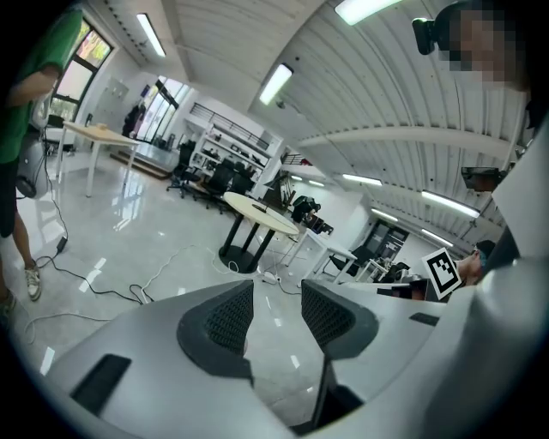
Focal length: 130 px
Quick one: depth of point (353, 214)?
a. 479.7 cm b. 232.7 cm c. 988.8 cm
a
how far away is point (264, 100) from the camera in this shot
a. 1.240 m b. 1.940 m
b
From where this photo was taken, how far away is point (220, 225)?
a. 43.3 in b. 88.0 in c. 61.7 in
b
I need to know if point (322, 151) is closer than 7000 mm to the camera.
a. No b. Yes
b
